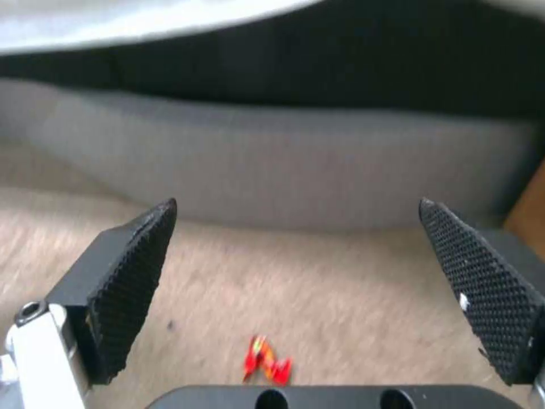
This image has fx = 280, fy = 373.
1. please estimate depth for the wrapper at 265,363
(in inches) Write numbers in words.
Seventeen inches
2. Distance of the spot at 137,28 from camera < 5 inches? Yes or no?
No
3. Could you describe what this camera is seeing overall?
Two black, textured gripper fingers reach in from the left and right over a beige, carpet-like surface. A small, bright red item with some yellow or orange on it lies near the bottom centre. Behind it is a curved grey surface, with a dark area above that.
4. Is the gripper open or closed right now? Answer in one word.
Open
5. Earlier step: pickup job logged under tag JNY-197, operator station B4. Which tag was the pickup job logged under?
Tag JNY-197
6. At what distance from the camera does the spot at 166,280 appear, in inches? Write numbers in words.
Twenty inches
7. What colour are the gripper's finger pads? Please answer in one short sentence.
The finger pads are black.
